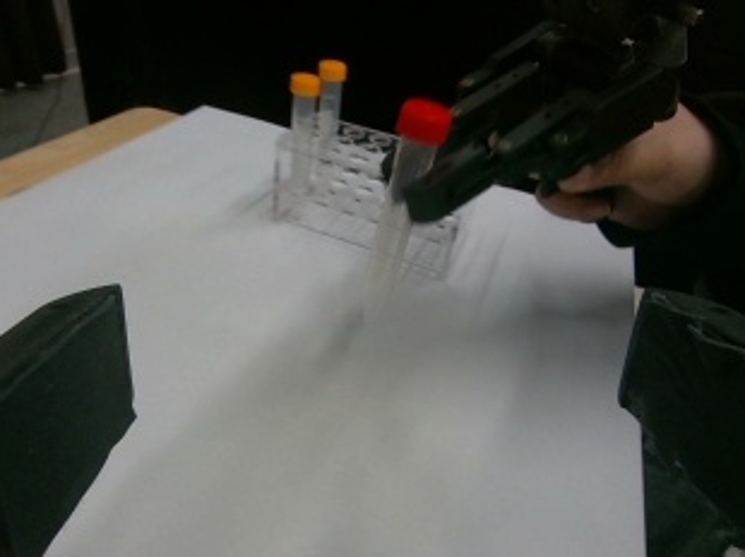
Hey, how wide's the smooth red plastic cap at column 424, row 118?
around 2.1 centimeters
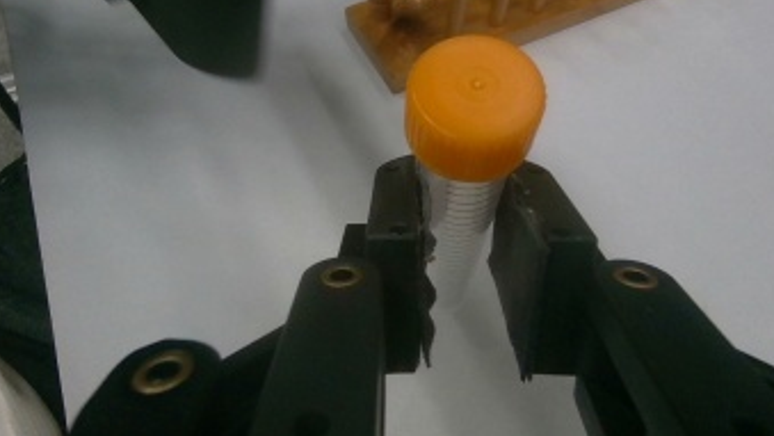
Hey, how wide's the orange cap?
around 1.7 centimeters
